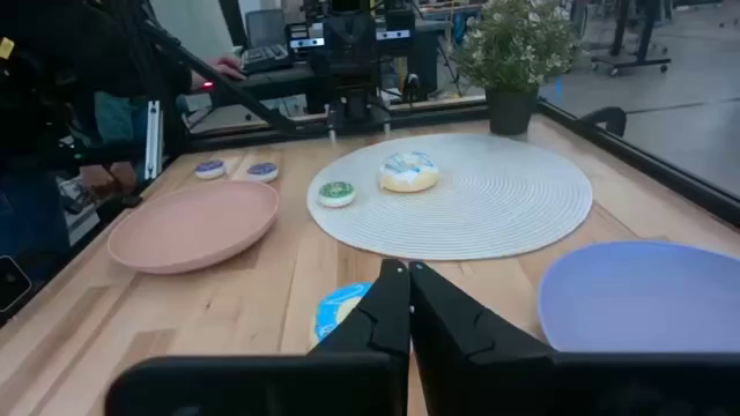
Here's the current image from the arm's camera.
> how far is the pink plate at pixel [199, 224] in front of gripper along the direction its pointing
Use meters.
0.348 m from the fingertips.
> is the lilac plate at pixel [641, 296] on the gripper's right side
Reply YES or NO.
YES
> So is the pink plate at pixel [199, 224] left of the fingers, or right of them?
For the pink plate at pixel [199, 224], it's left.
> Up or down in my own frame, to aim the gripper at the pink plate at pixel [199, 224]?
To aim directly at the pink plate at pixel [199, 224], the end effector must shift, in its own frame, down.
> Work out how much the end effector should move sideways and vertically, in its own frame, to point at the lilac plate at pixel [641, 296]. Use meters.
It's 0.208 m to the right and 0.113 m down.
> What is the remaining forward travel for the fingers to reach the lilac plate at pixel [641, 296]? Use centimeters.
About 16.0 cm, forward only.
